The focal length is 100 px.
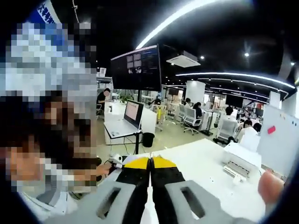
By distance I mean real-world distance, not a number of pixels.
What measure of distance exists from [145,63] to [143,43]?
2062 mm

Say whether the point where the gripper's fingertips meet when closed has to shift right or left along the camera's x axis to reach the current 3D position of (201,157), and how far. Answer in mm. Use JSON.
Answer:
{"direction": "right", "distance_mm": 448}

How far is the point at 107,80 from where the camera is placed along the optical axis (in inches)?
168.98

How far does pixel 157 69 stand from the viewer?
2.136 ft

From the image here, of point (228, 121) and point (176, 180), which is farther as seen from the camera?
point (228, 121)

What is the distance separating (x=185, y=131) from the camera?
337.8 cm

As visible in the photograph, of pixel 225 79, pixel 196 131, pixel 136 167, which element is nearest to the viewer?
pixel 136 167

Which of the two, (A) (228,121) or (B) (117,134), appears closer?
(B) (117,134)

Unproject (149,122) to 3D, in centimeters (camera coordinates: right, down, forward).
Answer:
(0.9, 21.7, 230.4)

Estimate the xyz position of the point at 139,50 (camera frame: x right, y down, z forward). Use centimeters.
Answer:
(-8.2, -50.3, 66.3)

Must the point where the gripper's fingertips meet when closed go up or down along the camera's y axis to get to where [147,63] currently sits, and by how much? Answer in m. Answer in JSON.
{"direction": "up", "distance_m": 0.432}

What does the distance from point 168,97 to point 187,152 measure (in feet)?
15.040

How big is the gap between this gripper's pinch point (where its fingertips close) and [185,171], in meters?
0.611

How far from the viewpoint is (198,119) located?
117.47 inches

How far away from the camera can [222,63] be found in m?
2.541

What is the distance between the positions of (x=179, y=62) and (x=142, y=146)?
3013mm

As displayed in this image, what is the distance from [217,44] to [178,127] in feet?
10.848

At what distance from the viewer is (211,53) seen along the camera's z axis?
2.233 m

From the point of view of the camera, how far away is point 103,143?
2.032 meters

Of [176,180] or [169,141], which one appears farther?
[169,141]

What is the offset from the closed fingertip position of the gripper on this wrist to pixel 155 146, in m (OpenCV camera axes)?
(0.121, 0.750, 2.136)

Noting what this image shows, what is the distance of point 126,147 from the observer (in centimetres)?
205.5

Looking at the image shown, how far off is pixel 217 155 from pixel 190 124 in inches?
104.46

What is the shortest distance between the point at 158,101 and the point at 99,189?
9.260 ft

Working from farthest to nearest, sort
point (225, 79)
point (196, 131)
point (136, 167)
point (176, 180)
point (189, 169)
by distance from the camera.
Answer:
point (225, 79) → point (196, 131) → point (189, 169) → point (136, 167) → point (176, 180)

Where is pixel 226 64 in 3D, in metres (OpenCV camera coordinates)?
(2.869, -1.840, 2.524)

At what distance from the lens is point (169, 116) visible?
16.837 feet
